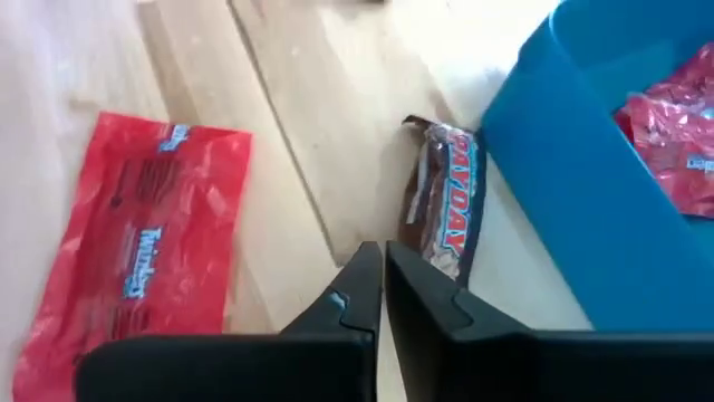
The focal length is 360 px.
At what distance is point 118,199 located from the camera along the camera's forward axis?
5.52 inches

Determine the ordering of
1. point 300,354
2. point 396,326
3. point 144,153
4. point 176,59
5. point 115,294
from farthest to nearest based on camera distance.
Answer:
1. point 176,59
2. point 144,153
3. point 115,294
4. point 396,326
5. point 300,354

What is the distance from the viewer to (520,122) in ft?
0.511

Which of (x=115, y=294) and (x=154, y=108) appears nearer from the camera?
(x=115, y=294)

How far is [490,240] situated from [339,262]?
72 mm

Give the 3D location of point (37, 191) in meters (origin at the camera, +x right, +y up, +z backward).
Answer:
(-0.125, 0.003, -0.141)

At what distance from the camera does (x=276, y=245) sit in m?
0.152

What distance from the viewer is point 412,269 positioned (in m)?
0.085

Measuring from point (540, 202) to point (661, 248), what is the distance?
52 mm

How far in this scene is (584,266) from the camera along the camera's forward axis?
156mm

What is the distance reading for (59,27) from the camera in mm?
165

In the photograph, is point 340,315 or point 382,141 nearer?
point 340,315

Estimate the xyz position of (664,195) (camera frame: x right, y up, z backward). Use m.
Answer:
(0.095, 0.001, -0.111)

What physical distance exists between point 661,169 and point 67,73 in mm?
290

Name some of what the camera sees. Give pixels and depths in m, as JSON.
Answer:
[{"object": "red packet", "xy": [135, 257], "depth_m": 0.132}, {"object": "brown bar", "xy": [446, 201], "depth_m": 0.152}]

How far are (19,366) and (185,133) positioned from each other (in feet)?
0.327

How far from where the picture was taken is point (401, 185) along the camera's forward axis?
0.172m

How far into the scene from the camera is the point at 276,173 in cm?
16.2
